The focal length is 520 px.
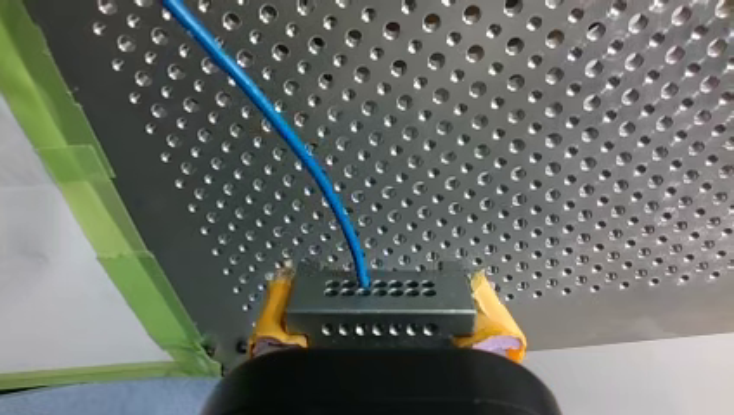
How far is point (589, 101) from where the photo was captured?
0.953 feet

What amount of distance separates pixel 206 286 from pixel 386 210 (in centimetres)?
15.6

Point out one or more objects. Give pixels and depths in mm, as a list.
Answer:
- perforated counter [561,130]: 299 mm
- dark perforated connector [381,303]: 114 mm

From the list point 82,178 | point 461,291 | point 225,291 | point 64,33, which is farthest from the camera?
point 225,291

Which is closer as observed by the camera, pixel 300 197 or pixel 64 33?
pixel 64 33

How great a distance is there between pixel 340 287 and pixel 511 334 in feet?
0.130

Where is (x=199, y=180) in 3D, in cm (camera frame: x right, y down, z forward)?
(-10.8, -2.7, 33.3)

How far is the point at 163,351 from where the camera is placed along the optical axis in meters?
0.460

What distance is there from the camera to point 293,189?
334mm

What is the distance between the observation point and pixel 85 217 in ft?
1.176

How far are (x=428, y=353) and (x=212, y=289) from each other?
1.121 feet

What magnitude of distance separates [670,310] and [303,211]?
280mm

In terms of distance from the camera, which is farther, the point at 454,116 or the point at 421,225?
the point at 421,225

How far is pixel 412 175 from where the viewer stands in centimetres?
32.3

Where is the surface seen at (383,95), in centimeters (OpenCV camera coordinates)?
(0.8, -7.0, 29.1)

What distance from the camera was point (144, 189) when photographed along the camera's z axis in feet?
1.118

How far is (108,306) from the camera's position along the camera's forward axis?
422 millimetres

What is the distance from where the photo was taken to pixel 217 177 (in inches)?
13.03
